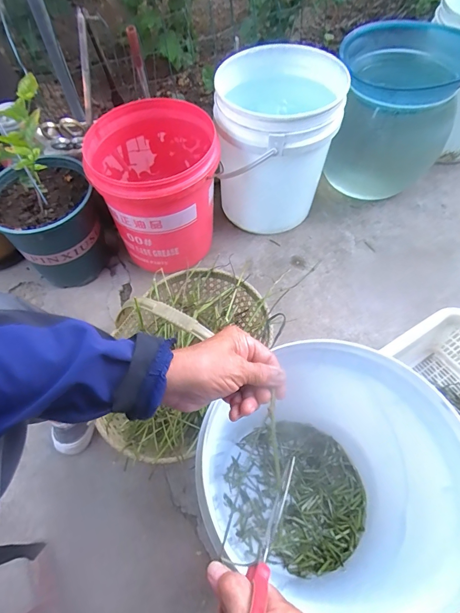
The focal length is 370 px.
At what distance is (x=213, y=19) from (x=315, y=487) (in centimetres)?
179.3

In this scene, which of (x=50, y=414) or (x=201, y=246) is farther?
(x=201, y=246)

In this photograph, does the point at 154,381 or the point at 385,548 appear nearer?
the point at 154,381

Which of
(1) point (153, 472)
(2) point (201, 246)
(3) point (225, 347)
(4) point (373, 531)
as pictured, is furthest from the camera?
(2) point (201, 246)

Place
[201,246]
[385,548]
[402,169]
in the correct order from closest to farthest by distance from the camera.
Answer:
1. [385,548]
2. [201,246]
3. [402,169]

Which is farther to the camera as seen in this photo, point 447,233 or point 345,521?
point 447,233

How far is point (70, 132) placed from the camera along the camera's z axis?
0.94m

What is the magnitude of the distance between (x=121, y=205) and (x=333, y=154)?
618 millimetres

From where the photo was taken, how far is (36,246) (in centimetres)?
81.2

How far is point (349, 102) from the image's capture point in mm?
903

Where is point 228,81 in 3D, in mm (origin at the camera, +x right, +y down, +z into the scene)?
(-8, -576, 935)

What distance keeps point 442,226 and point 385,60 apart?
47.9 centimetres

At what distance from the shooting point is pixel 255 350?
38.8 centimetres

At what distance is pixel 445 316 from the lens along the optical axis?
0.81 m

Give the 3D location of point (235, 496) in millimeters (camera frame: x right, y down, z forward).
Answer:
(7, 370, 724)

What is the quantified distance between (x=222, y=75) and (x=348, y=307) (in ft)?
2.19

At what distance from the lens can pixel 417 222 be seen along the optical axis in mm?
1120

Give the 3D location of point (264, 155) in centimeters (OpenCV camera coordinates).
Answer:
(7.4, -34.1, 83.6)

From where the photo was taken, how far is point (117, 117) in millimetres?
869

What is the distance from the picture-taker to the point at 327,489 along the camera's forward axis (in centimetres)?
71.7

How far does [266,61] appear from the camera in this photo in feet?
2.97

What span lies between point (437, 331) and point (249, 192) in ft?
1.74

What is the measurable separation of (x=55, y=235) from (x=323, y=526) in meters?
0.80
